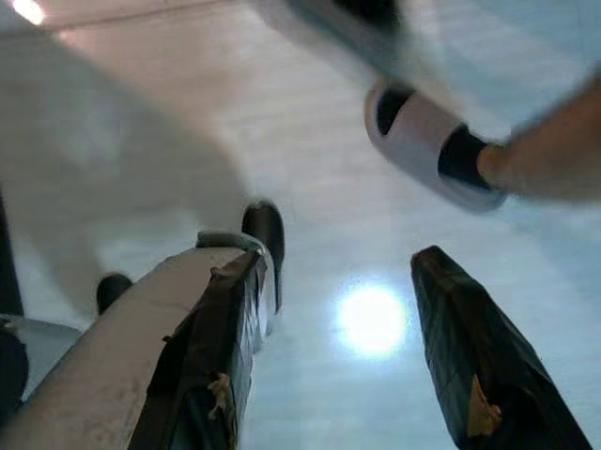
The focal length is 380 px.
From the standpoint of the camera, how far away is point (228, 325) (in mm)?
73

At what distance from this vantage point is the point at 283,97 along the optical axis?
62.6 centimetres

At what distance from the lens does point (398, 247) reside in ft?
2.06

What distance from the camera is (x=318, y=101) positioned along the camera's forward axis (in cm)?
62.5

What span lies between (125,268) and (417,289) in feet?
2.10

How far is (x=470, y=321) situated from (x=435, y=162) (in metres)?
0.51

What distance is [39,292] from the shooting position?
2.121 feet

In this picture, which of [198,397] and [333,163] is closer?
[198,397]

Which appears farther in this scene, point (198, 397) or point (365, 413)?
point (365, 413)

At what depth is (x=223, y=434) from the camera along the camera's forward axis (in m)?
0.07

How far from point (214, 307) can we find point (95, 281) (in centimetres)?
66.2

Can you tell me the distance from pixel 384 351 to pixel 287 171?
344mm

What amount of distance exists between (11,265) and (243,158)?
17.22 inches

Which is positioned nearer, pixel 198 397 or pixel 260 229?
pixel 198 397

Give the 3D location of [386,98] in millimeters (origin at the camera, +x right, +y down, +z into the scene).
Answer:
(132, -188, 586)

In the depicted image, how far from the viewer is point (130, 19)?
24.83 inches

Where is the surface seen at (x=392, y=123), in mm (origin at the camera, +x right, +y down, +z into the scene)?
(141, -151, 588)

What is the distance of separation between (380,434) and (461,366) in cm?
68.1

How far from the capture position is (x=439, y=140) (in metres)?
0.53

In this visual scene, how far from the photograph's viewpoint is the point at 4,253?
25.50 inches

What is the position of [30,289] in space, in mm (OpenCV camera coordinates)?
(-461, 117, 647)
